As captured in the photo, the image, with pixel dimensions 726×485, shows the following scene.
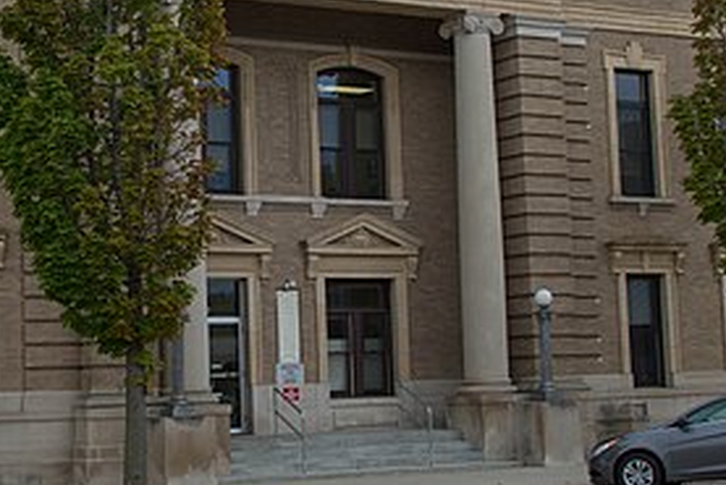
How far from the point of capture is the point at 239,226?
29.6 metres

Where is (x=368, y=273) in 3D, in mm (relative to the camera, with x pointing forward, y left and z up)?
(31117, -92, -591)

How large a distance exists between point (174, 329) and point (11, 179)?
9.72ft

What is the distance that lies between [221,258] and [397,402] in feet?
14.6

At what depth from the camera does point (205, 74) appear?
72.7 ft

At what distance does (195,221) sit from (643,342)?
13.4 metres

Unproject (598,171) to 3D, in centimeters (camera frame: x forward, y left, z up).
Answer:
(3246, -459, 139)

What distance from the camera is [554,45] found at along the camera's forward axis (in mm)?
30970

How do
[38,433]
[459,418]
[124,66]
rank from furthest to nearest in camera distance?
[459,418] → [38,433] → [124,66]

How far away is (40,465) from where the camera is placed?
2513cm

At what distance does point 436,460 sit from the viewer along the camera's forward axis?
94.9ft

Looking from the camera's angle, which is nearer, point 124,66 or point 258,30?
point 124,66

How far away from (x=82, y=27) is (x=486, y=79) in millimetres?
10080

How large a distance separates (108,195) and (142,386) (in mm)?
2701

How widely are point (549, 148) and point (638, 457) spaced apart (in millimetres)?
8419

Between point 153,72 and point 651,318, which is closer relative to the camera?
point 153,72

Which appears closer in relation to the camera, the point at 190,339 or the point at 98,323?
the point at 98,323

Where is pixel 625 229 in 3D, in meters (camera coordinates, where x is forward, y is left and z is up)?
(32.69, -5.12, 0.27)

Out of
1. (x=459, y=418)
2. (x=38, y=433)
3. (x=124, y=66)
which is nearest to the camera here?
(x=124, y=66)

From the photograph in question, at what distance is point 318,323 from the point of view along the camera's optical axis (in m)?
30.3

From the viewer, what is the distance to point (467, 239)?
3006 cm

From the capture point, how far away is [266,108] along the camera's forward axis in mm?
30434

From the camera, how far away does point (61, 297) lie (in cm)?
2158
